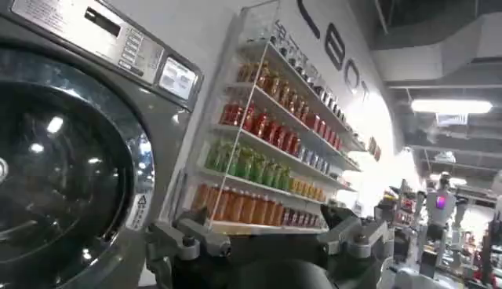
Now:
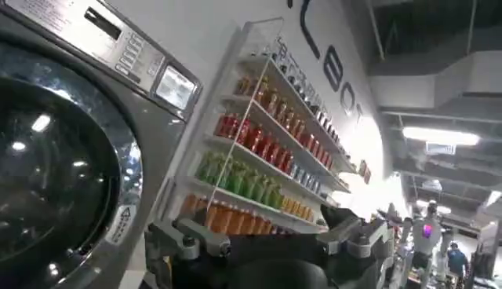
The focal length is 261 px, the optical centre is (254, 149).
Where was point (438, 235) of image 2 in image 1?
[451, 207]
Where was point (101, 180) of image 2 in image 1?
[116, 175]
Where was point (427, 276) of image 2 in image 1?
[442, 247]
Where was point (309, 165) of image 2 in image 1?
[317, 146]
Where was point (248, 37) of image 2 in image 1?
[245, 22]
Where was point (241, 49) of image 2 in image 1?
[240, 36]
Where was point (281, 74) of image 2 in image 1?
[282, 57]
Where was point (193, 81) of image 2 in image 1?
[194, 71]
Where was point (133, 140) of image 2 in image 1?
[143, 134]
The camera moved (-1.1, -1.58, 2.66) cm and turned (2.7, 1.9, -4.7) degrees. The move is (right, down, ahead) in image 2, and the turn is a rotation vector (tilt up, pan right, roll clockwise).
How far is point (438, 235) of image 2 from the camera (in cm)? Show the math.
Match in image 1: (451, 207)
Lens distortion: small
Without the rotation = (451, 207) rotated by (-2.7, -1.9, 4.7) degrees = (434, 234)
Disparity in x = 434 - 438 = -4 px, too small to triangulate
Depth by eye ≈ 326.5 cm
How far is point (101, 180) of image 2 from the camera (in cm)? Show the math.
Match in image 1: (116, 175)
Lens distortion: small
Without the rotation = (116, 175) rotated by (-2.7, -1.9, 4.7) degrees = (102, 176)
Disparity in y = 176 - 180 = -4 px, too small to triangulate
Depth by eye ≈ 64.7 cm
